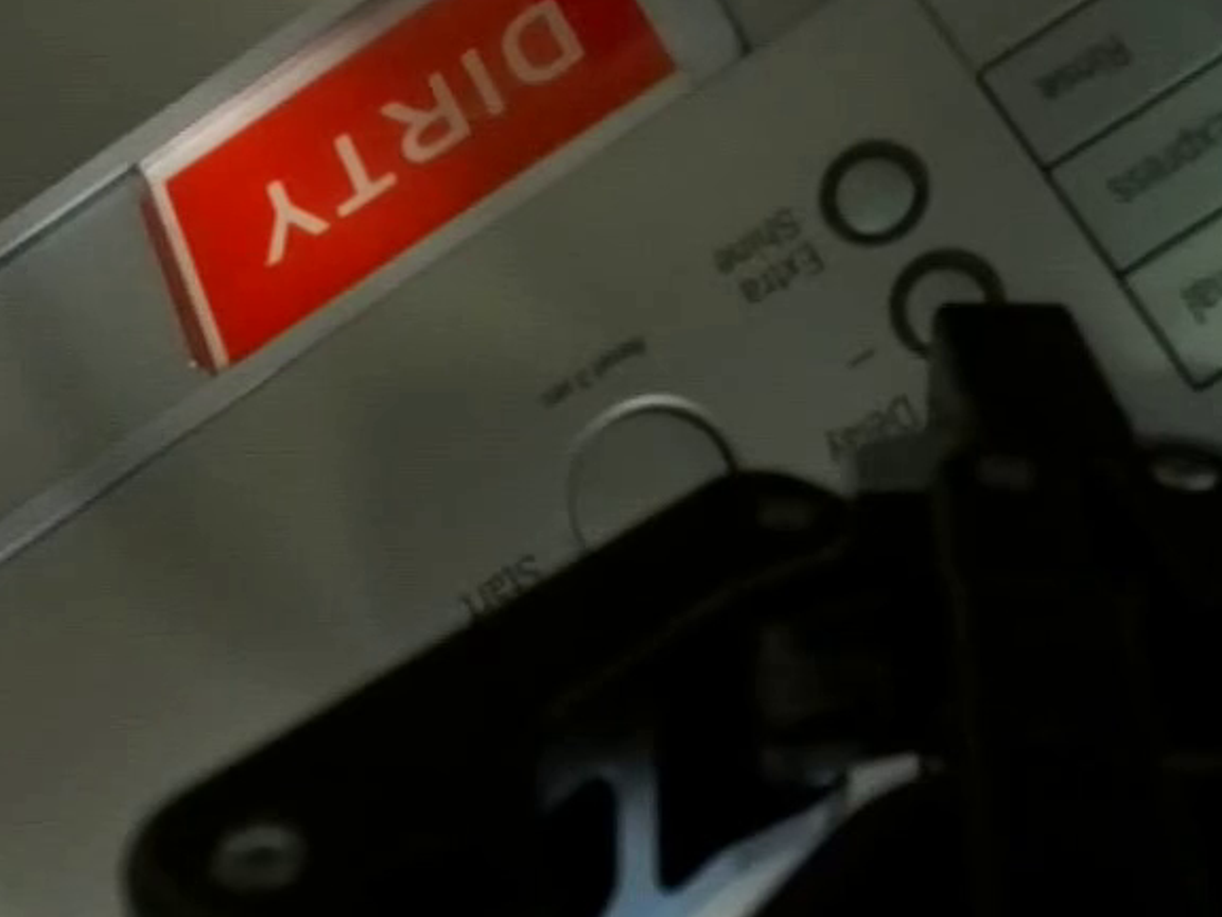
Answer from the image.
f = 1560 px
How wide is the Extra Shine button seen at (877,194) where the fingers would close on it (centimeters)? Maybe 1.3 cm.
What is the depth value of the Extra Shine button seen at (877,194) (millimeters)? That's 185 mm.
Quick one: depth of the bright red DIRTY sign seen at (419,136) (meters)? It's 0.220 m away.
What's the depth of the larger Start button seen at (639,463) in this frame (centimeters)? I'd estimate 18.5 cm.
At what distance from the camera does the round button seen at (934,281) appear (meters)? That's 0.180 m.
